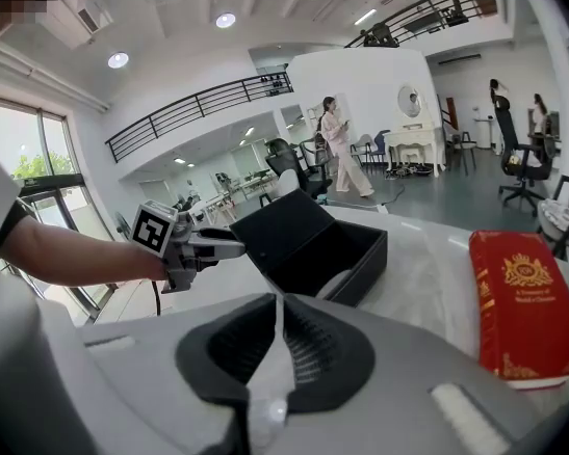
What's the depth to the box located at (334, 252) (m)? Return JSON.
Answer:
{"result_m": 0.36}
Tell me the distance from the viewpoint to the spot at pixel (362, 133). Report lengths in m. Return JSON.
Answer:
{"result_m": 3.20}
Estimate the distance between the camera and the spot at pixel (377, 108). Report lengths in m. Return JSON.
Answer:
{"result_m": 2.52}
